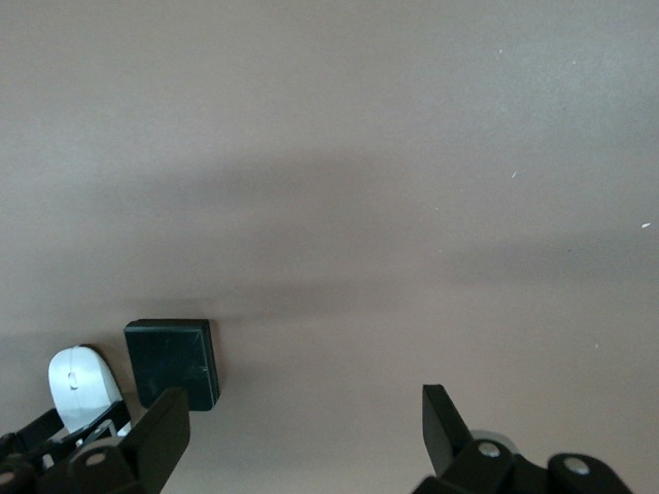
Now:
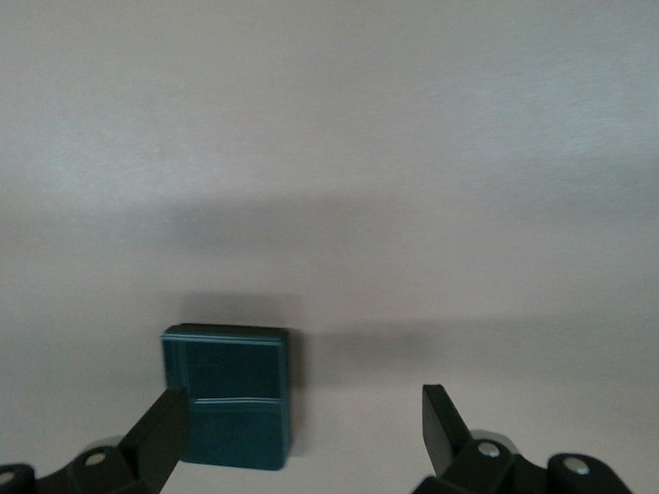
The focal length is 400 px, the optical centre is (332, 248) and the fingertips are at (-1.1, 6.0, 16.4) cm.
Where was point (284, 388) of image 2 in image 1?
[208, 359]
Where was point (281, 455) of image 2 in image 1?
[211, 401]
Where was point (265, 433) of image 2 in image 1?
[198, 388]
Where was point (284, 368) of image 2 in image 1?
[207, 346]
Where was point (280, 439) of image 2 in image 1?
[208, 392]
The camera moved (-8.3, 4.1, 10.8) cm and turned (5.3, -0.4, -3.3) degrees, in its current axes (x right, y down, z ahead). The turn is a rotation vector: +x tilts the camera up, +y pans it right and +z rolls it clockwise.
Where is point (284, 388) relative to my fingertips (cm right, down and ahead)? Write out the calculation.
Match in image 1: (208, 359)
Lens distortion: small
Without the rotation = (208, 359) rotated by (-5.3, 0.4, 3.3) degrees = (200, 392)
Parallax in x = 200 - 284 = -84 px
Pixels from centre = 200 - 332 = -132 px
Depth = (focal length · move right - pixels from centre · move ahead) / parallax = (400 · (-8.3) - (-132) · 10.8) / (-84) = (-3320 - (-1425.6)) / (-84) = -1894.4 / (-84) = 22.6 cm
Right of the camera = (x - centre x) · depth / focal length = (284 - 332) · 22.6 / 400 = -2.7 cm
Down from the camera = (y - centre y) · depth / focal length = (388 - 248) · 22.6 / 400 = 7.9 cm
From the fingertips = (right, down, depth) - fingertips = (-2.7, 7.9, 22.6) - (-1.1, 6.0, 16.4) = (-1.6, 1.9, 6.2) cm
Would the fingertips close on that exact spot? no
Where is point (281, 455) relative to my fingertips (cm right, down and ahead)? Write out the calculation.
Match in image 1: (211, 401)
Lens distortion: small
Without the rotation = (211, 401) rotated by (-5.3, 0.4, 3.3) degrees = (199, 437)
Parallax in x = 199 - 281 = -82 px
Pixels from centre = 199 - 332 = -133 px
Depth = (focal length · move right - pixels from centre · move ahead) / parallax = (400 · (-8.3) - (-133) · 10.8) / (-82) = (-3320 - (-1436.4)) / (-82) = -1883.6 / (-82) = 23.0 cm
Right of the camera ≈ -2.9 cm
Down from the camera ≈ 12.1 cm
From the fingertips = (right, down, depth) - fingertips = (-2.9, 12.1, 23.0) - (-1.1, 6.0, 16.4) = (-1.8, 6.1, 6.6) cm
Would the fingertips close on that exact spot? no
